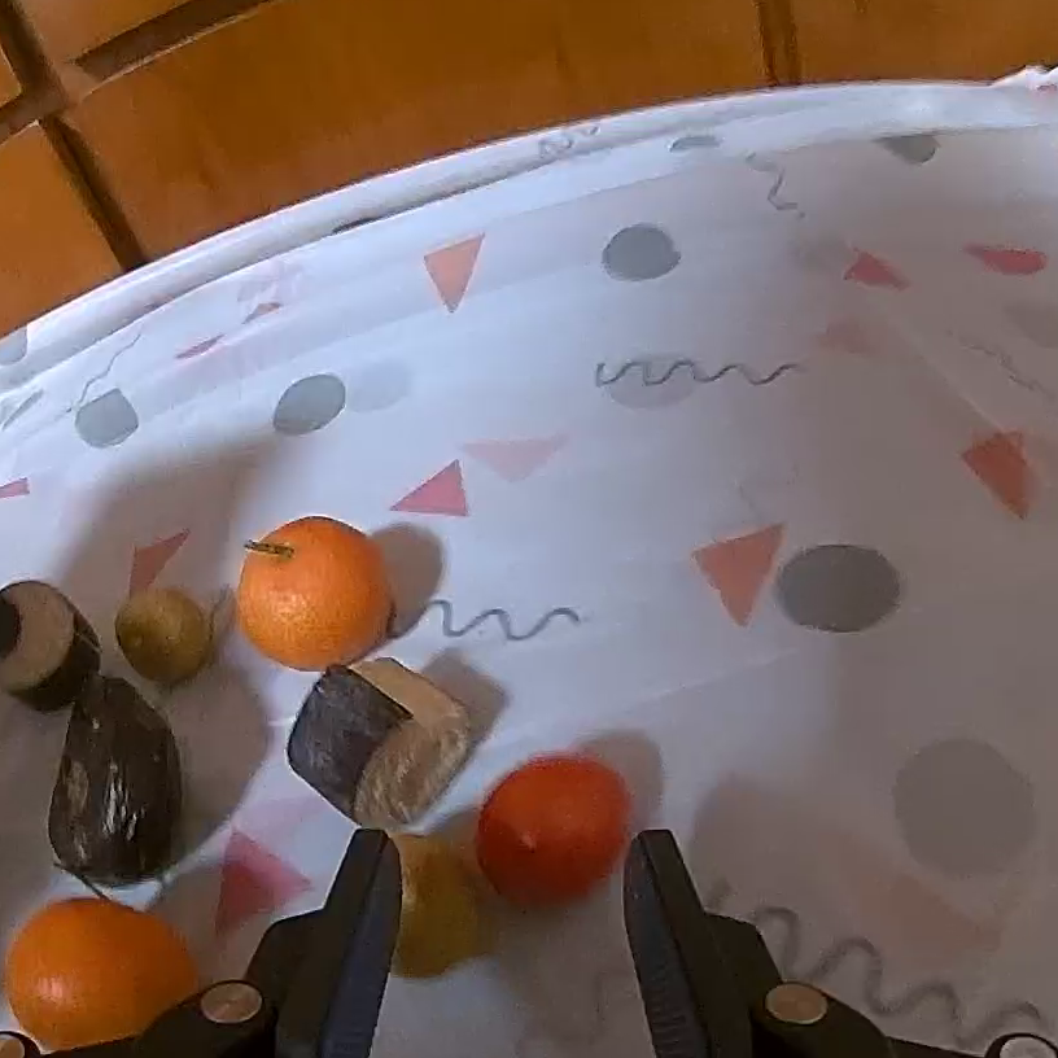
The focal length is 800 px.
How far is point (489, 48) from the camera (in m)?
0.334
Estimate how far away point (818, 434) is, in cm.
21.5
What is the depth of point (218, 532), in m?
0.258
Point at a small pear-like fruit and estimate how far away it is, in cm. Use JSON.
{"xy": [162, 629], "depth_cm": 20.5}
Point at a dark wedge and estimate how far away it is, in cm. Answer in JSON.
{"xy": [380, 742], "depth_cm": 14.9}
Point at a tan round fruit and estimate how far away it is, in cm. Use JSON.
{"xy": [436, 914], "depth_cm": 13.7}
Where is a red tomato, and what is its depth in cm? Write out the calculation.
Position in the image: (555, 830)
Opposite edges: (492, 890), (613, 769)
Size in pixels = √((613 − 492)² + (890 − 769)²) = 171 px
True size ≈ 3.1 cm
Distance from the camera = focal length × true size / size in pixels = 800 × 3.1 / 171 = 14.5 cm
